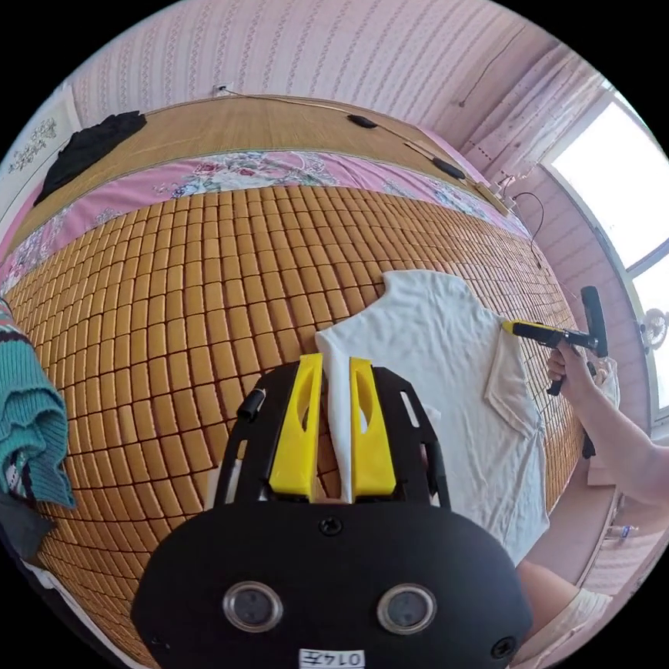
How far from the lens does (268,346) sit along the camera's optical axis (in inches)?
8.25

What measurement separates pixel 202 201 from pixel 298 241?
17.5 centimetres

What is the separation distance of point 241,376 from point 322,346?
0.09m

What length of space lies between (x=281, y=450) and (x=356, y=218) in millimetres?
349

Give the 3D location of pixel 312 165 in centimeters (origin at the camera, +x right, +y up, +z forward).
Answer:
(-4.7, 35.2, 37.3)

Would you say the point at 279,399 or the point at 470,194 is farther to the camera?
the point at 470,194

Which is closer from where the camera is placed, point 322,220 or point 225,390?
point 225,390

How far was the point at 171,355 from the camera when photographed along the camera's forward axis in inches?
6.88

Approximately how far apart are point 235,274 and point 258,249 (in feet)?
0.16

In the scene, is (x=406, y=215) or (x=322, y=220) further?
(x=406, y=215)

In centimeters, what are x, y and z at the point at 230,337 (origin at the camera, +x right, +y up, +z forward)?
(-10.4, -0.2, 20.2)

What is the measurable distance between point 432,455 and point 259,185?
0.42 meters

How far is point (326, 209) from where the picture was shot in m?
0.32

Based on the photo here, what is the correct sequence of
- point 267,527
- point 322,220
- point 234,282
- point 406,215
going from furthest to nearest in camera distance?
point 406,215 → point 322,220 → point 234,282 → point 267,527

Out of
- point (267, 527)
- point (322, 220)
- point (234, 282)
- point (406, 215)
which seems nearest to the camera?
point (267, 527)

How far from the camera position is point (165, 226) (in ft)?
0.75

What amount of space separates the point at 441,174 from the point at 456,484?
2.884ft

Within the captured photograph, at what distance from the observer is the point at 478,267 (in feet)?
1.29

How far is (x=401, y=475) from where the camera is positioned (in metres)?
0.06

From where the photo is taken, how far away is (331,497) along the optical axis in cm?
17.0

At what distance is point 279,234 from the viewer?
27.3 centimetres

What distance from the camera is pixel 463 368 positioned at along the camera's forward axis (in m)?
0.27

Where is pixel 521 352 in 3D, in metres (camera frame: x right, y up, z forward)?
(0.385, -0.027, 0.344)
